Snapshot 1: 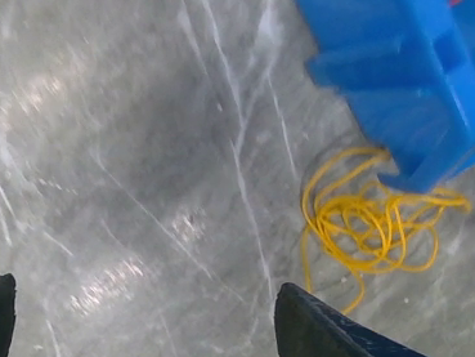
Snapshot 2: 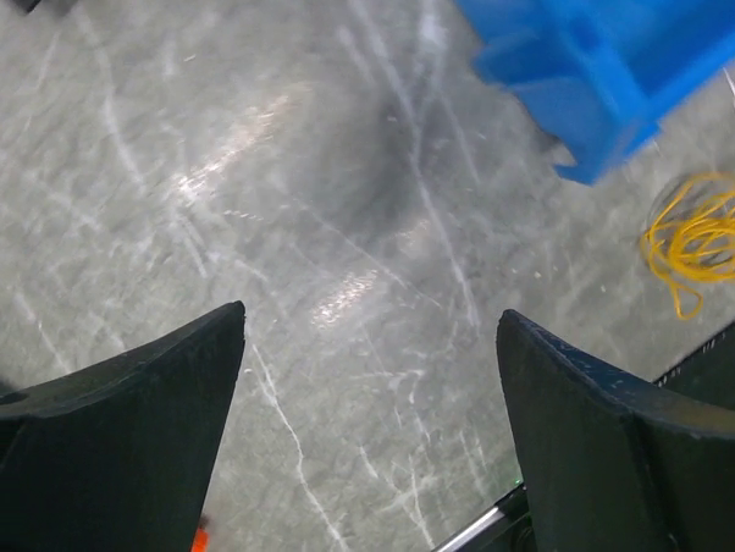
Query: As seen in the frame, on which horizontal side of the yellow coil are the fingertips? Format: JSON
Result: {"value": "left"}
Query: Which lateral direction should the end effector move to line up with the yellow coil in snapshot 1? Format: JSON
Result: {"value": "right"}
